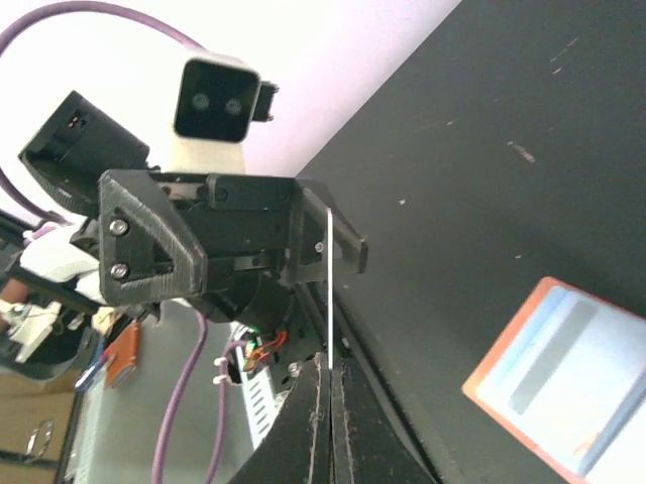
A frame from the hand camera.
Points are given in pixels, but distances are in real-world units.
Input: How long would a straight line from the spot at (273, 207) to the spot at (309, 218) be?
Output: Roughly 2.4 cm.
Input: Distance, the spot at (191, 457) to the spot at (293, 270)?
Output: About 33.8 cm apart.
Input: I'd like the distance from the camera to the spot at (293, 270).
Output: 24.5 cm, roughly.
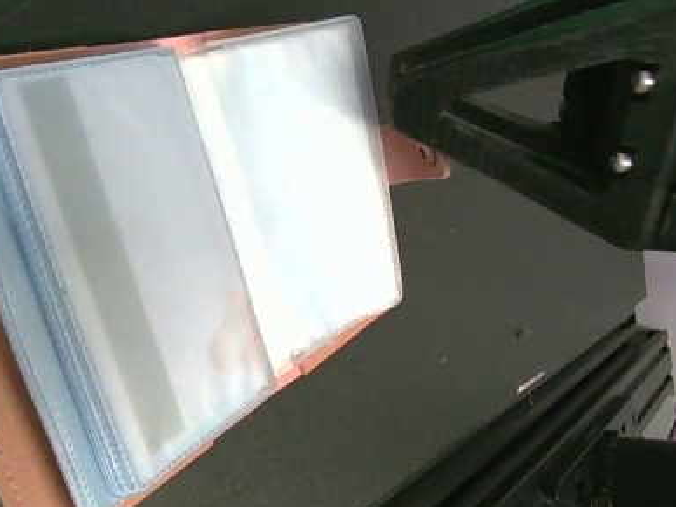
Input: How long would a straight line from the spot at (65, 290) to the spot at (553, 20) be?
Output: Roughly 16.0 cm.
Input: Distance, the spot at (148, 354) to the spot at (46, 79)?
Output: About 6.4 cm apart.
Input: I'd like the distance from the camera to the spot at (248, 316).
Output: 18.4 cm, roughly.
